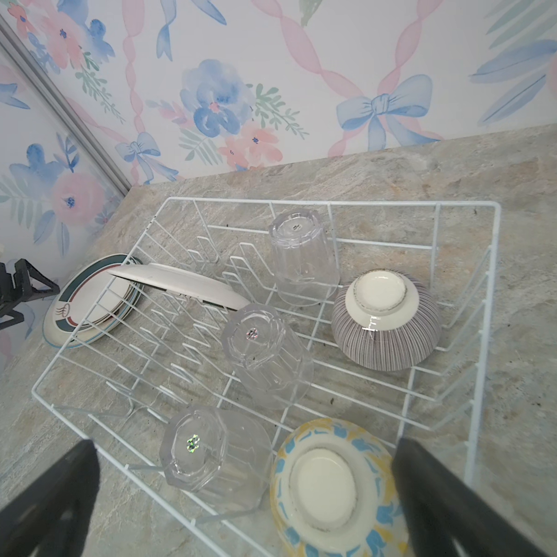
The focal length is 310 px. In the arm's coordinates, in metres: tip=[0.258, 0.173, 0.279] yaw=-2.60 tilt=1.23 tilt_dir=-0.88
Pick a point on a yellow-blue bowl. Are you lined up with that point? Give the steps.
Yellow-blue bowl: at (336, 486)
Spot straight below the gripper: (343, 525)
Gap right in the image ≈ 0.000 m
Gap up in the image ≈ 0.022 m
Image right, in the arm's axes = (cos(yaw), sin(yaw)) = (cos(-2.60), sin(-2.60)) = (-0.857, -0.516)
Image up, in the arm's axes = (-sin(yaw), cos(yaw)) = (0.516, -0.857)
Move = gap right × image right + gap up × image up = 0.000 × (-0.857, -0.516) + 0.022 × (0.516, -0.857) = (0.011, -0.019) m
Goal = tip + move = (0.258, 0.173) + (0.011, -0.019) = (0.269, 0.154) m
Length of the move = √(0.011² + (-0.019)²) = 0.022 m
Lined up (within 0.02 m)? 0.022 ≥ 0.02, so no
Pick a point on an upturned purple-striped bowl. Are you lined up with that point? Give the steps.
Upturned purple-striped bowl: at (387, 319)
Spot straight below the gripper: (343, 525)
Gap right in the image ≈ 0.074 m
Gap up in the image ≈ 0.149 m
Image right, in the arm's axes = (cos(yaw), sin(yaw)) = (cos(-2.60), sin(-2.60)) = (-0.857, -0.516)
Image up, in the arm's axes = (-sin(yaw), cos(yaw)) = (0.516, -0.857)
Move = gap right × image right + gap up × image up = 0.074 × (-0.857, -0.516) + 0.149 × (0.516, -0.857) = (0.013, -0.166) m
Goal = tip + move = (0.258, 0.173) + (0.013, -0.166) = (0.271, 0.007) m
Length of the move = √(0.013² + (-0.166)²) = 0.167 m
Lined up (within 0.02 m)? 0.167 ≥ 0.02, so no
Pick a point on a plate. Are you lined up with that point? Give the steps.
Plate: at (176, 284)
Spot straight below the gripper: (343, 525)
Gap right in the image ≈ -0.113 m
Gap up in the image ≈ 0.184 m
Image right, in the arm's axes = (cos(yaw), sin(yaw)) = (cos(-2.60), sin(-2.60)) = (-0.857, -0.516)
Image up, in the arm's axes = (-sin(yaw), cos(yaw)) = (0.516, -0.857)
Move = gap right × image right + gap up × image up = -0.113 × (-0.857, -0.516) + 0.184 × (0.516, -0.857) = (0.192, -0.099) m
Goal = tip + move = (0.258, 0.173) + (0.192, -0.099) = (0.450, 0.074) m
Length of the move = √(0.192² + (-0.099)²) = 0.216 m
Lined up (within 0.02 m)? 0.216 ≥ 0.02, so no
